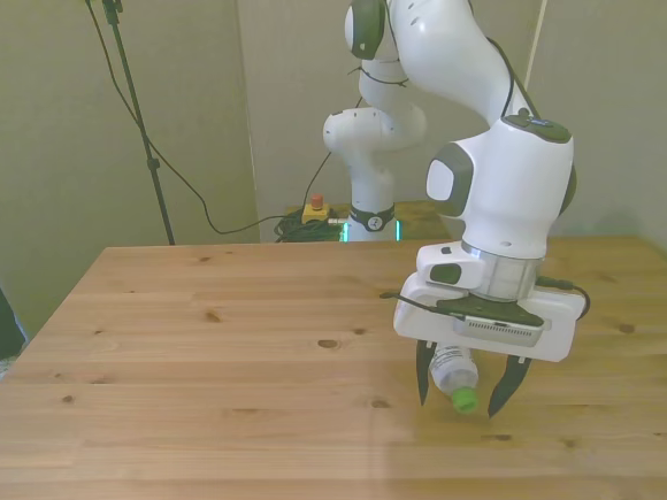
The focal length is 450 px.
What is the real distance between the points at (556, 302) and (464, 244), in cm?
11.8
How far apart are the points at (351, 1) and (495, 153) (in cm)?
46.3
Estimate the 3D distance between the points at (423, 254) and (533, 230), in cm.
11.4
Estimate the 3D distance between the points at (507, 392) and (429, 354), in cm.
10.4
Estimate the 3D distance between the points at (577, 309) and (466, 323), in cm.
12.0
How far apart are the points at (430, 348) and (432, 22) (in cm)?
42.5
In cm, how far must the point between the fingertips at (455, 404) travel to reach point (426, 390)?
4.7
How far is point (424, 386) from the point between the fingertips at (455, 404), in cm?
5.1
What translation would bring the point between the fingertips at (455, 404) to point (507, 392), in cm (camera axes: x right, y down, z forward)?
5.2, -2.3, -3.2
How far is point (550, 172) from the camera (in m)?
0.421
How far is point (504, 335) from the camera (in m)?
0.510
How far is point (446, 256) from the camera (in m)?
0.491
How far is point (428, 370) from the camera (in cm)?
55.3
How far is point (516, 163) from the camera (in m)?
0.426
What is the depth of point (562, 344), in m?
0.501
